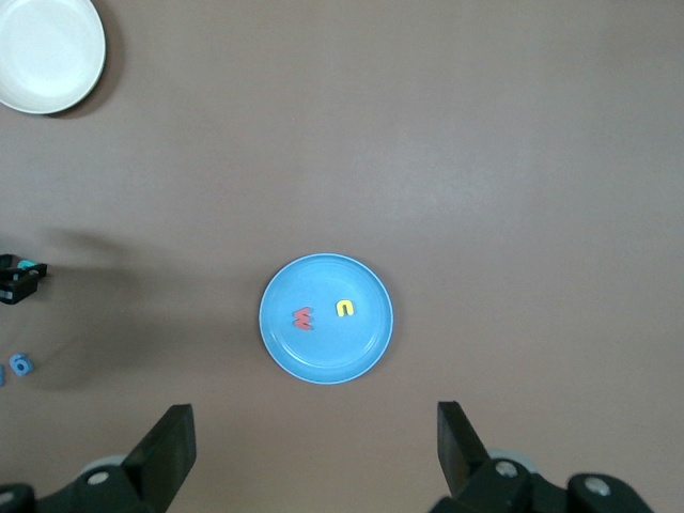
Prompt: How far is the small blue letter seen at (x=19, y=364) from where the picture was taken?
[A] 37.4 inches [B] 25.3 inches
Response: B

Prompt: Give the depth of the blue plate seen at (x=326, y=317) relative to the camera.
[A] 24.8 inches [B] 12.0 inches [C] 2.8 inches [D] 5.9 inches
Response: A

Prompt: Point (x=224, y=347) — depth?
[A] 36.7 inches [B] 25.3 inches
Response: B

Prompt: Distance of point (x=555, y=40) from the lens?
[A] 23.3 inches [B] 47.6 inches [C] 97.2 inches [D] 198.5 inches
Response: A

Prompt: i need the depth for point (x=108, y=244)
[A] 5.7 inches [B] 11.9 inches [C] 24.9 inches
Response: C

Prompt: What is the depth value of point (x=268, y=418)?
[A] 25.7 inches [B] 18.3 inches
Response: A

